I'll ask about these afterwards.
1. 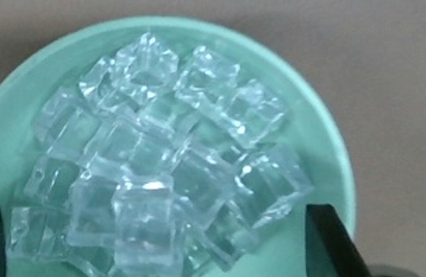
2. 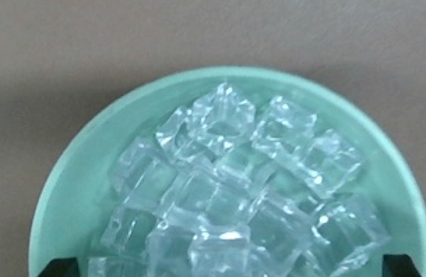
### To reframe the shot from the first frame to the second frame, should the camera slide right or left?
Left

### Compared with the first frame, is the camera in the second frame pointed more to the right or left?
Left

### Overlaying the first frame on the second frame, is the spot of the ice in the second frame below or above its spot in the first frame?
Below

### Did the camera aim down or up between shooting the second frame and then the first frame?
Down

